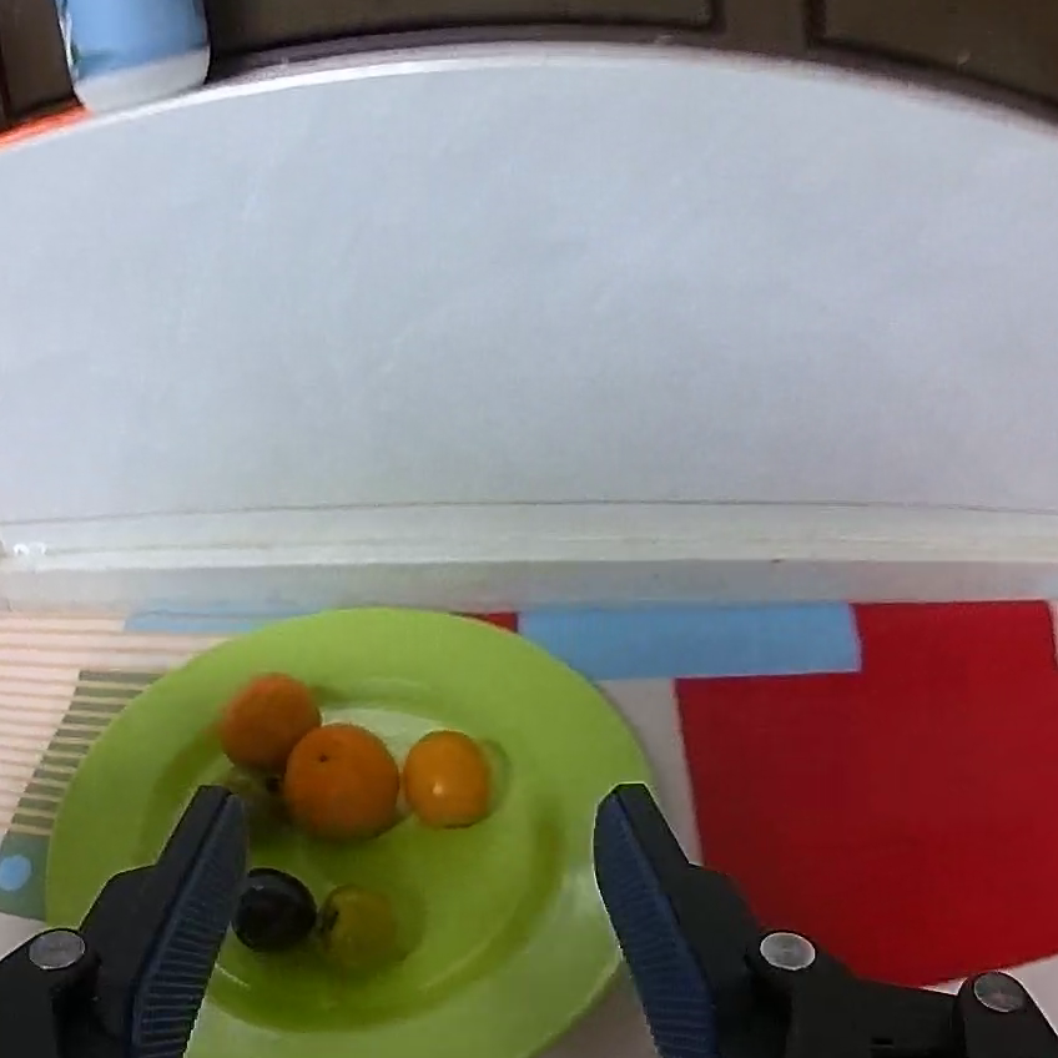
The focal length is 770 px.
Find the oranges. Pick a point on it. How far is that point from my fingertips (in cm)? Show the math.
Where the fingertips would meet: at (426, 805), depth ≈ 12.9 cm
Oranges: at (342, 779), depth ≈ 25.3 cm
Forward = object depth − fingertip depth = 25.3 − 12.9 = 12.4 cm
Right of the fingertips ≈ -2.7 cm
Down from the fingertips ≈ 2.6 cm
Total distance = √(forward² + right² + down²) = √(12.4² + (-2.7)² + 2.6²) = 13.0 cm
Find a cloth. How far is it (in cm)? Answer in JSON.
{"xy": [885, 810], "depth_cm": 25.0}
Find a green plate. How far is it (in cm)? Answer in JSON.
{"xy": [535, 997], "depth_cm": 20.4}
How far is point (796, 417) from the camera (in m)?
0.288
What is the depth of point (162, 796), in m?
0.283
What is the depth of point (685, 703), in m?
0.307
